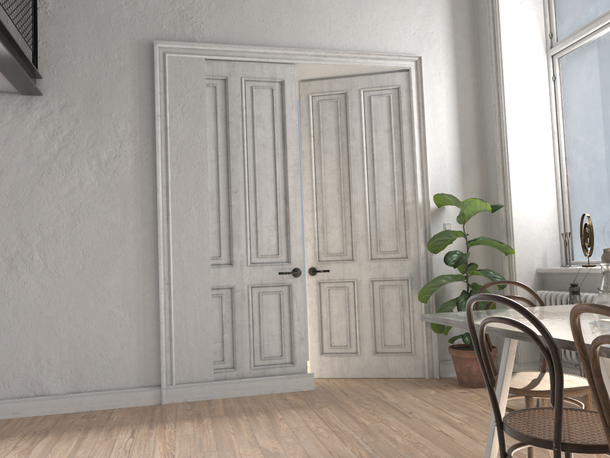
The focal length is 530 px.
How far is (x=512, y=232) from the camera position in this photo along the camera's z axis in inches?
181

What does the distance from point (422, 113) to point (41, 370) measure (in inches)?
151

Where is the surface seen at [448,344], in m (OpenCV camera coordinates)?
(1.29, 1.01, 4.77)

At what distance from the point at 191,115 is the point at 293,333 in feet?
6.61

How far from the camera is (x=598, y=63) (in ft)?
14.0

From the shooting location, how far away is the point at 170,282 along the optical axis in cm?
425

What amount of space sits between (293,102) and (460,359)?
8.48 feet

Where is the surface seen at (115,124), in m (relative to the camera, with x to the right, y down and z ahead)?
(-1.52, -0.87, 4.25)

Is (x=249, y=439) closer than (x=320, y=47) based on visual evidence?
Yes

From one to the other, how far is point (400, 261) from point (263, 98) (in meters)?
1.90

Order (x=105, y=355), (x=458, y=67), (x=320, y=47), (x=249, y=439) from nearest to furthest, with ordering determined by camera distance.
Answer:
1. (x=249, y=439)
2. (x=105, y=355)
3. (x=320, y=47)
4. (x=458, y=67)

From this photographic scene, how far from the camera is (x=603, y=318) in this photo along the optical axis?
2.00 meters

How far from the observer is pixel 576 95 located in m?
4.52

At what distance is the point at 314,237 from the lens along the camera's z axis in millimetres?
4960

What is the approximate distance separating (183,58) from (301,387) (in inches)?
115

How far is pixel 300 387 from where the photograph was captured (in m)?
4.41

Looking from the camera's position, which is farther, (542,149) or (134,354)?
(542,149)

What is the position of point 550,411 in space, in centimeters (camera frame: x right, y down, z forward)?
(94, 68, 202)

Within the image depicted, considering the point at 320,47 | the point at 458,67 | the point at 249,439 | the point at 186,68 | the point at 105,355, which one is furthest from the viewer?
the point at 458,67

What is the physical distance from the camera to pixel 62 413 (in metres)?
3.99

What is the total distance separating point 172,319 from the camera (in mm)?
4233

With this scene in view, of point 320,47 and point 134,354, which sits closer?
point 134,354

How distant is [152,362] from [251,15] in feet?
9.92
